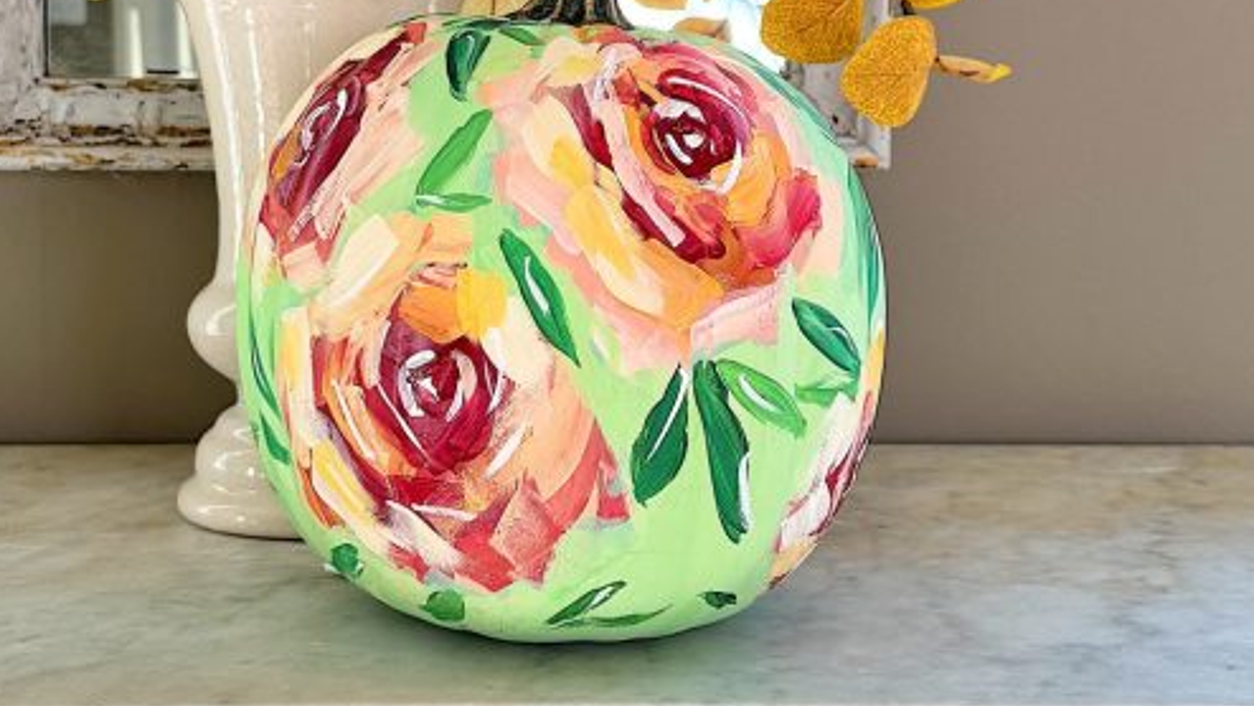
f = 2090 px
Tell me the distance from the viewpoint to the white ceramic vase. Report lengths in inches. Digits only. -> 34.9
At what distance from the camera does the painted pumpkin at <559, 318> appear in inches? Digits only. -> 26.5
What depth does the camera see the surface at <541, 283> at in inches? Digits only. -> 26.5
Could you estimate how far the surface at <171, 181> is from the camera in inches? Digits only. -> 44.6
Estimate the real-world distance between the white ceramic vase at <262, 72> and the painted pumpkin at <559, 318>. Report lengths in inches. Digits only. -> 10.4
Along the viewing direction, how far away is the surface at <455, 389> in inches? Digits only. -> 26.5
